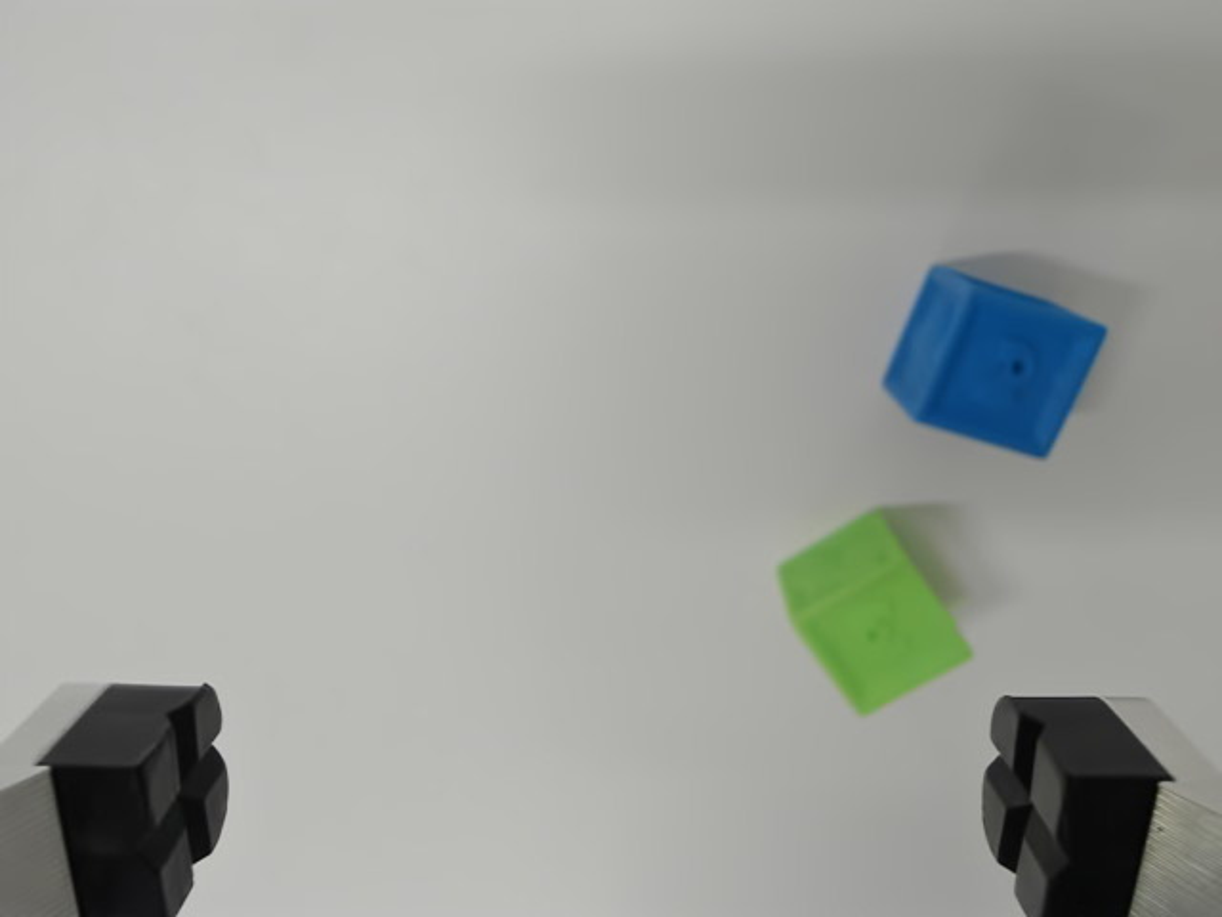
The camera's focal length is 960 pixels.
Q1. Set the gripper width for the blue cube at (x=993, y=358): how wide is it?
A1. 0.072 m.

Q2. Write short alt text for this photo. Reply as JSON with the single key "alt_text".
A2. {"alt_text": "A blue cube and a green cube on a plain grey surface, with two black-tipped gripper fingers at the bottom corners."}

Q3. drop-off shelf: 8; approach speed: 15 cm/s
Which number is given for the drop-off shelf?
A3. 8

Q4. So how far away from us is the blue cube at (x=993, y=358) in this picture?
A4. 0.363 m.

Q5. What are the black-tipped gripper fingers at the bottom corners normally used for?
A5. Grasping and holding objects

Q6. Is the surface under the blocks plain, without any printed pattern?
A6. Yes, it's plain.

